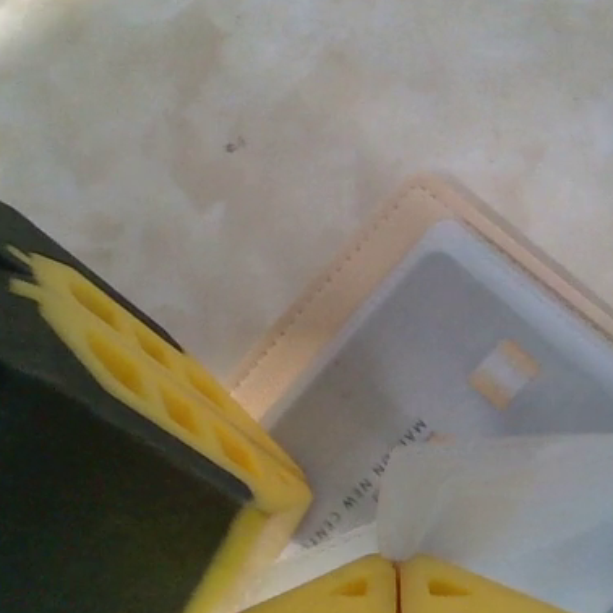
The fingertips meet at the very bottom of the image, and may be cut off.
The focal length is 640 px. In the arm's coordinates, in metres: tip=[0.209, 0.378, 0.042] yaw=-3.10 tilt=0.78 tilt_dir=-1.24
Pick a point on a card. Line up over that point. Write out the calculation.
Card: pixel (407, 391)
Where the gripper would land: (438, 577)
Error right in the image ≈ -0.005 m
Error up in the image ≈ 0.036 m
Image right, in the arm's axes = (cos(yaw), sin(yaw)) = (cos(-3.10), sin(-3.10)) = (-0.999, -0.042)
Image up, in the arm's axes = (-sin(yaw), cos(yaw)) = (0.042, -0.999)
Move = error right × image right + error up × image up = -0.005 × (-0.999, -0.042) + 0.036 × (0.042, -0.999) = (0.007, -0.036) m
Goal = tip + move = (0.209, 0.378) + (0.007, -0.036) = (0.216, 0.342) m
Length of the move = √(0.007² + (-0.036)²) = 0.037 m
Lined up before the move (within 0.02 m)? 0.037 ≥ 0.02, so no
